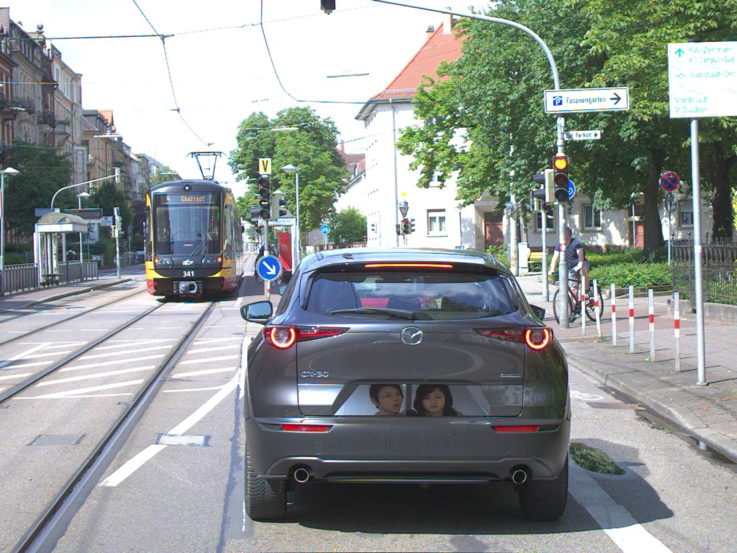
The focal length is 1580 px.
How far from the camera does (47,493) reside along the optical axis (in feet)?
32.0

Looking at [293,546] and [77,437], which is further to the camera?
[77,437]

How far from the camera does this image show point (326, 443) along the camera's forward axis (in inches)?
320

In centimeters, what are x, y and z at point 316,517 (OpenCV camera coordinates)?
(-28, 128, 845)

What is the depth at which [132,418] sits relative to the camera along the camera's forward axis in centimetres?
1414

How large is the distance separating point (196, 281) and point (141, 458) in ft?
107

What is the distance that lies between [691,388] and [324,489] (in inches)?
348

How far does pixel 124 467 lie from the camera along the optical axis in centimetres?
1085

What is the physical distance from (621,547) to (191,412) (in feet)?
23.3

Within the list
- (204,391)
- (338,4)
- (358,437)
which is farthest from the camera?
(338,4)

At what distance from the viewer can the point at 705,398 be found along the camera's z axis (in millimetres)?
15356

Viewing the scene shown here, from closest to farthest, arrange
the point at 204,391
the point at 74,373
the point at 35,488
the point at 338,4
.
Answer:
the point at 35,488, the point at 204,391, the point at 74,373, the point at 338,4

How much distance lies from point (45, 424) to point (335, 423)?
20.0 ft

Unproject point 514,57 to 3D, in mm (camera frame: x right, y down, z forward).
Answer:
(4357, -6509, 47195)

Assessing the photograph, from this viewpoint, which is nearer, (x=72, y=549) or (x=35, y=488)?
(x=72, y=549)

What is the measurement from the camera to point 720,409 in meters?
14.4

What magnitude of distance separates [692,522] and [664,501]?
77 cm

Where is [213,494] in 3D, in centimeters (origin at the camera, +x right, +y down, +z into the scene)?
(-97, 136, 989)

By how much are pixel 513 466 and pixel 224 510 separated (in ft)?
6.72

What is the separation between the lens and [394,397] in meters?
8.27

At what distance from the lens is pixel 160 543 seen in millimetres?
8127

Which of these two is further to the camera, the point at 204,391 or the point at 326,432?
the point at 204,391

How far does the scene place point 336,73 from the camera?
62.5 m
